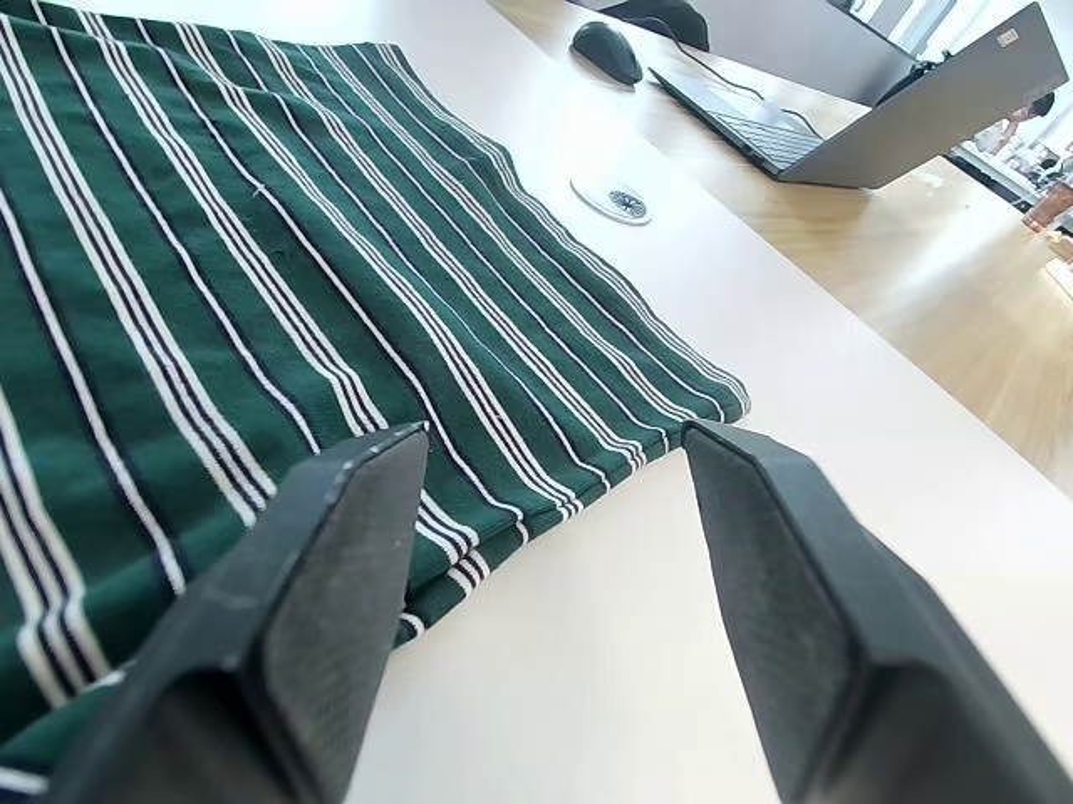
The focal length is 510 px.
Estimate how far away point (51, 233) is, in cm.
14.4
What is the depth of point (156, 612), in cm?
10.0
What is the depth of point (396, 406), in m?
0.157
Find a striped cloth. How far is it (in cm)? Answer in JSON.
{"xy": [270, 258], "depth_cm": 17.5}
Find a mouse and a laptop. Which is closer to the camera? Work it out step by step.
Mouse: pixel (597, 41), depth ~ 55.3 cm
Laptop: pixel (1011, 66), depth ~ 48.1 cm
Depths: 48.1 < 55.3
Answer: laptop
